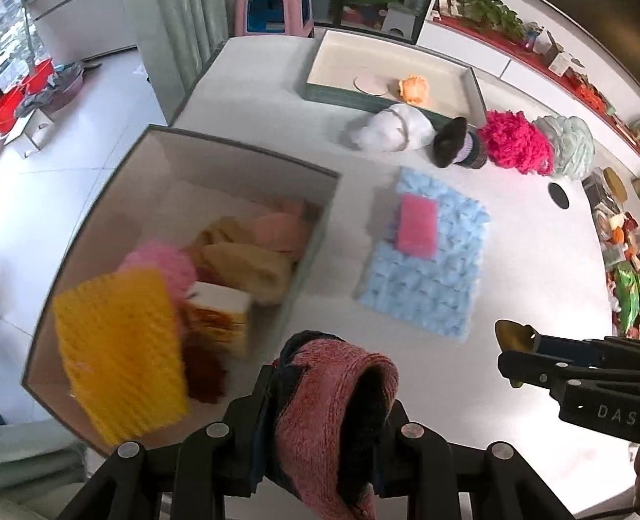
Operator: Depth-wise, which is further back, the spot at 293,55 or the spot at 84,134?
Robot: spot at 84,134
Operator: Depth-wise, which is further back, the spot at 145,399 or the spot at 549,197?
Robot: spot at 549,197
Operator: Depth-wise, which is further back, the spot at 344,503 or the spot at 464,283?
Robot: spot at 464,283
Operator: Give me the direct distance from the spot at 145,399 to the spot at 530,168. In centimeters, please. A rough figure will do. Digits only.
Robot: 57
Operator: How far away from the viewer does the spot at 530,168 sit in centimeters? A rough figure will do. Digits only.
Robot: 38
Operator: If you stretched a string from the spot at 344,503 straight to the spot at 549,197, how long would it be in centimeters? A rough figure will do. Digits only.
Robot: 54
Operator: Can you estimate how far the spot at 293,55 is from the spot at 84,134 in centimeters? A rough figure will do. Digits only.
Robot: 129
